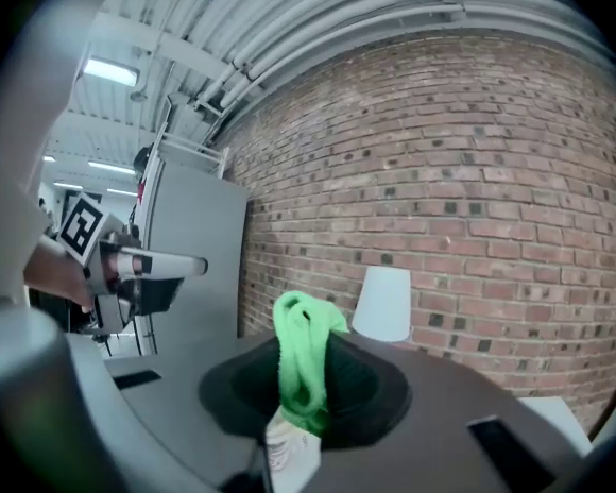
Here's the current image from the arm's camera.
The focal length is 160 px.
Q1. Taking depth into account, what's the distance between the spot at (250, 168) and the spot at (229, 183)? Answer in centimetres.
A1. About 35.9 centimetres apart.

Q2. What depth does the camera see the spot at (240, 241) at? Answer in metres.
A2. Somewhere near 0.941 metres.

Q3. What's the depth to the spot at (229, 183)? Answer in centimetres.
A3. 84.3 centimetres.

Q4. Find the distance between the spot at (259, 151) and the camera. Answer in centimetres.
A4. Its depth is about 106.8 centimetres.

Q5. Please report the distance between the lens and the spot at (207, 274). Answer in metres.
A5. Its depth is about 0.781 metres.

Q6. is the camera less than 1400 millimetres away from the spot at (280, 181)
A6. Yep

